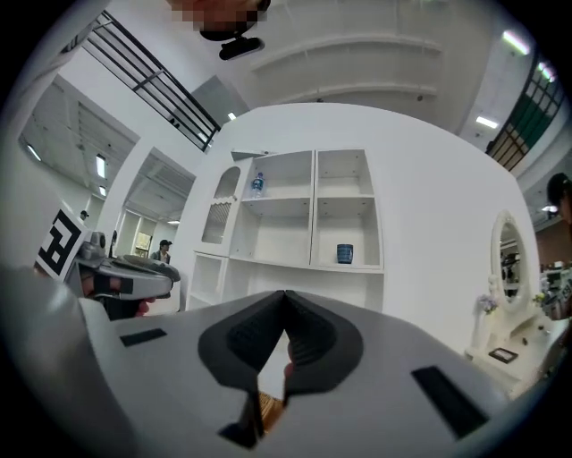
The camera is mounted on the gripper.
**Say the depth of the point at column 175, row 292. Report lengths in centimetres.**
about 92.5 cm

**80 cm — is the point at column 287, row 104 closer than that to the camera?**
nope

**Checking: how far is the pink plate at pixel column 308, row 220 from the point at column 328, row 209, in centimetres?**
This image doesn't seem to have a pink plate in it.

